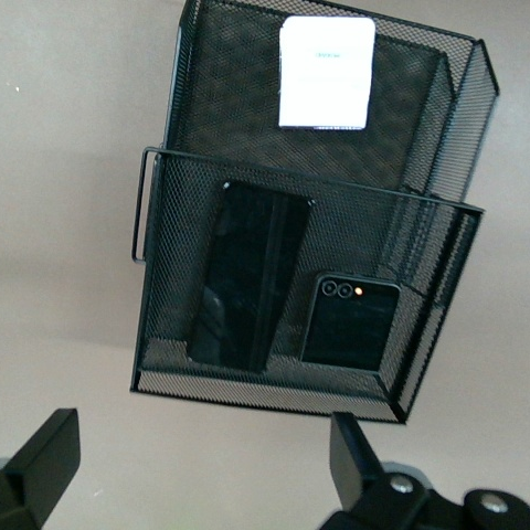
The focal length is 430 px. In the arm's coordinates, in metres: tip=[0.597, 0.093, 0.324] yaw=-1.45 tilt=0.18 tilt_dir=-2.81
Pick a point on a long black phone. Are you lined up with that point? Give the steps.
Long black phone: pixel (248, 274)
Where the gripper would land: (211, 274)
Gap right in the image ~ 0.029 m
Gap up in the image ~ -0.001 m
Image right, in the arm's axes = (cos(yaw), sin(yaw)) = (cos(-1.45), sin(-1.45)) = (0.121, -0.993)
Image up, in the arm's axes = (-sin(yaw), cos(yaw)) = (0.993, 0.121)
Move = gap right * image right + gap up * image up = 0.029 * (0.121, -0.993) + (-0.001) * (0.993, 0.121) = (0.003, -0.029) m
Goal = tip + move = (0.597, 0.093) + (0.003, -0.029) = (0.600, 0.064) m
Length of the move = sqrt(0.003**2 + (-0.029)**2) = 0.029 m
Lined up (within 0.02 m)? 0.029 >= 0.02, so no
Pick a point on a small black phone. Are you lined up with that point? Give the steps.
Small black phone: pixel (348, 321)
Where the gripper would land: (211, 274)
Gap right in the image ~ 0.113 m
Gap up in the image ~ -0.045 m
Image right, in the arm's axes = (cos(yaw), sin(yaw)) = (cos(-1.45), sin(-1.45)) = (0.121, -0.993)
Image up, in the arm's axes = (-sin(yaw), cos(yaw)) = (0.993, 0.121)
Move = gap right * image right + gap up * image up = 0.113 * (0.121, -0.993) + (-0.045) * (0.993, 0.121) = (-0.031, -0.118) m
Goal = tip + move = (0.597, 0.093) + (-0.031, -0.118) = (0.566, -0.025) m
Length of the move = sqrt((-0.031)**2 + (-0.118)**2) = 0.122 m
Lined up (within 0.02 m)? 0.122 >= 0.02, so no
